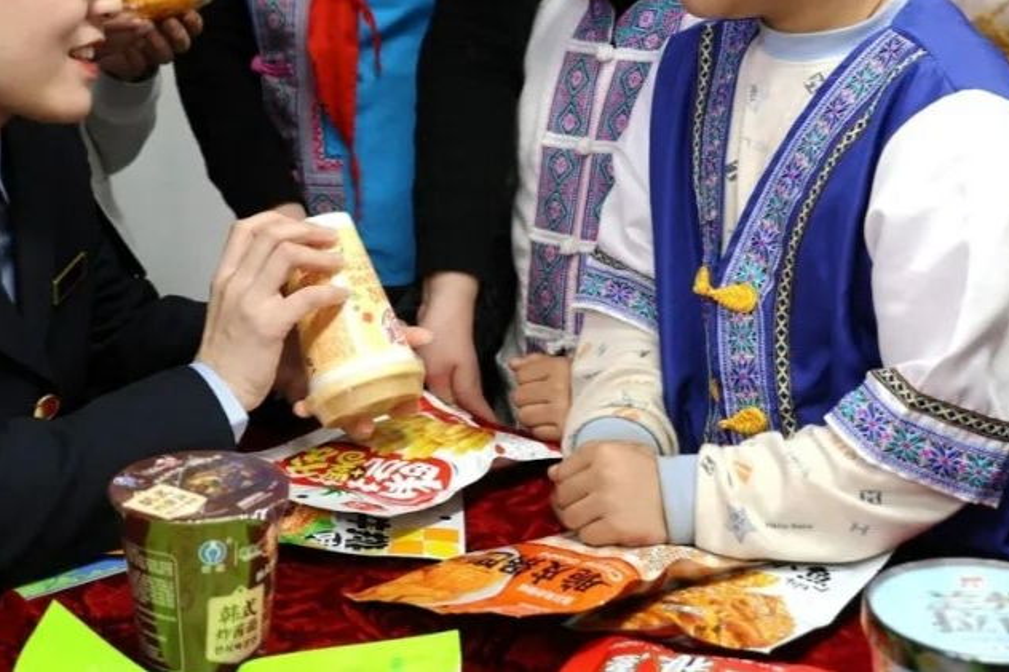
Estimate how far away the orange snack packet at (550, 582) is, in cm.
119.4
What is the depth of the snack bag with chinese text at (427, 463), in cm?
141.8
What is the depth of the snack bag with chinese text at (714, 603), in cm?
117.7
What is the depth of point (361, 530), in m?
1.31
